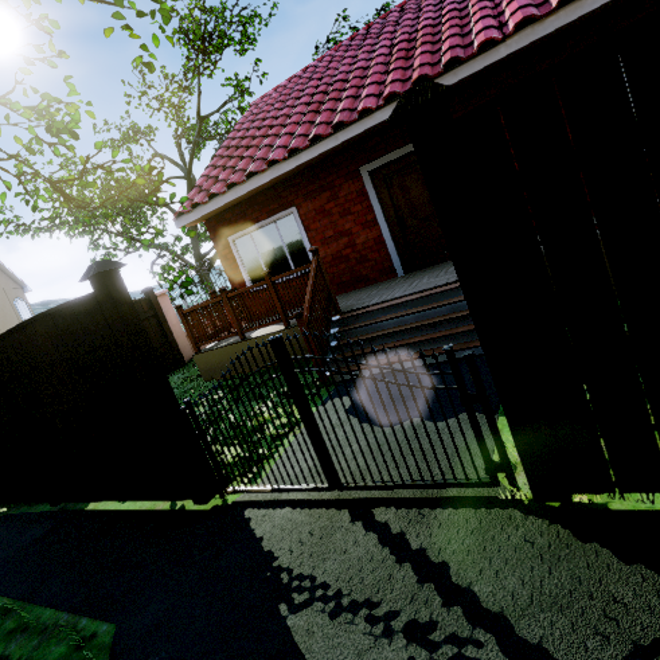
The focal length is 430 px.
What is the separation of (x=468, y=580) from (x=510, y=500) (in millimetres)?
691

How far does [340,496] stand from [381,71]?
7.67 metres

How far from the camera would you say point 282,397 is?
6.53 metres

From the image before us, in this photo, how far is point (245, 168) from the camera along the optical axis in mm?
8915

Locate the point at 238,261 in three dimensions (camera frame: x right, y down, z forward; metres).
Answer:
(-2.19, -1.66, 10.06)

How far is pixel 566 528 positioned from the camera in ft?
8.78

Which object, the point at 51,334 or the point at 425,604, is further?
the point at 51,334

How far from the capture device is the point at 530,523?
281 centimetres

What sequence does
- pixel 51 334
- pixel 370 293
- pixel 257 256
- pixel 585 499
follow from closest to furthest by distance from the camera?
pixel 585 499 < pixel 51 334 < pixel 370 293 < pixel 257 256

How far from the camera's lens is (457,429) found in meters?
4.05

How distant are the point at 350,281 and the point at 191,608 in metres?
6.82

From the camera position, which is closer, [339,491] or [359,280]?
[339,491]

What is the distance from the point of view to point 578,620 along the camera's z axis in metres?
2.16

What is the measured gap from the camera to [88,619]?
346 centimetres

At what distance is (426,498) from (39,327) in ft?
14.4

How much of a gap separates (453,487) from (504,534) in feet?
1.69

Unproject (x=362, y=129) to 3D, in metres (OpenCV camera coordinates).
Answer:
(0.55, -3.48, 7.30)

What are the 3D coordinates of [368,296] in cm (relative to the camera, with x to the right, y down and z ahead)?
(68, -62, 767)

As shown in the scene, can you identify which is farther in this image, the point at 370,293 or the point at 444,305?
the point at 370,293

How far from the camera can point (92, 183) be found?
105 inches

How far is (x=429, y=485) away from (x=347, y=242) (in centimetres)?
623

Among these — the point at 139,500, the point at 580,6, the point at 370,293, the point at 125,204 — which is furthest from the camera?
the point at 125,204

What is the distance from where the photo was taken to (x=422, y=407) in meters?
4.66
